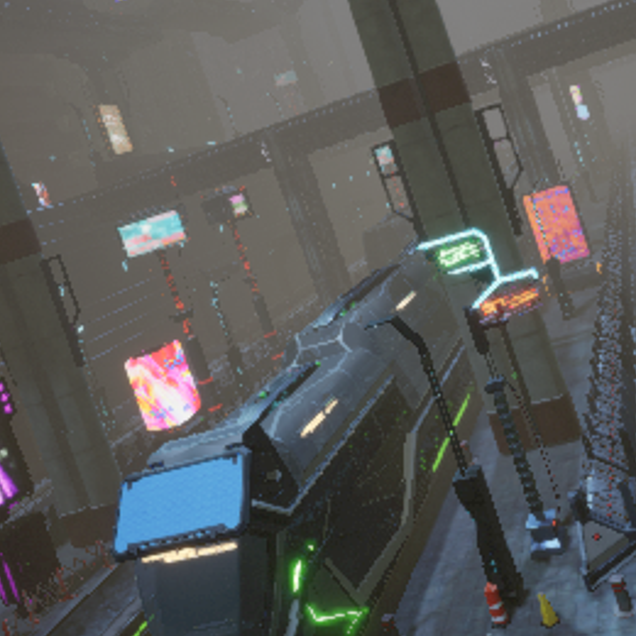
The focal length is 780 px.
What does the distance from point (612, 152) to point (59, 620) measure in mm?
65978

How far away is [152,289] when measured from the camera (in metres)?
53.0

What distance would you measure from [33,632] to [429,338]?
12901mm

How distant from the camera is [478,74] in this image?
38086 millimetres

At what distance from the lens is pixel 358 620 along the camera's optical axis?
16502 mm

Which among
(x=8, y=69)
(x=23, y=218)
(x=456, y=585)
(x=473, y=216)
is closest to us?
(x=456, y=585)

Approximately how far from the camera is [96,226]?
49.8m

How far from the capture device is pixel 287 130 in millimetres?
42653

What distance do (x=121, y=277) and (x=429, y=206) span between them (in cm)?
3429

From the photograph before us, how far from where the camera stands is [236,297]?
203 ft

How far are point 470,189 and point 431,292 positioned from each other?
23.2ft

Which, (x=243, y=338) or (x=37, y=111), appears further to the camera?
(x=37, y=111)

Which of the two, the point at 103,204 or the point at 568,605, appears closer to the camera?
the point at 568,605

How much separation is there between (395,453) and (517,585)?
455 centimetres

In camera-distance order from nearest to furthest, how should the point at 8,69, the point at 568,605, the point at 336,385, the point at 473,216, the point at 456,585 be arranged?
1. the point at 568,605
2. the point at 456,585
3. the point at 473,216
4. the point at 336,385
5. the point at 8,69

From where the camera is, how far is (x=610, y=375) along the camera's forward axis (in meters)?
20.3

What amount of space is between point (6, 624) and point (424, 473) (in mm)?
10566

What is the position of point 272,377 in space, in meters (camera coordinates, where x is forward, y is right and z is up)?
(36.58, -1.72, -2.33)

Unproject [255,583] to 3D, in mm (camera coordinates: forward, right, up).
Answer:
(15625, -952, -4581)

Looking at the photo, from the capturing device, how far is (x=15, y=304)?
26.0 metres

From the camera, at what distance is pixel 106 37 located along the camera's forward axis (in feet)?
187

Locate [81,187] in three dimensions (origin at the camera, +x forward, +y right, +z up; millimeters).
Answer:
(65502, -18500, 11060)

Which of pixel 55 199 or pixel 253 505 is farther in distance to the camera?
pixel 55 199
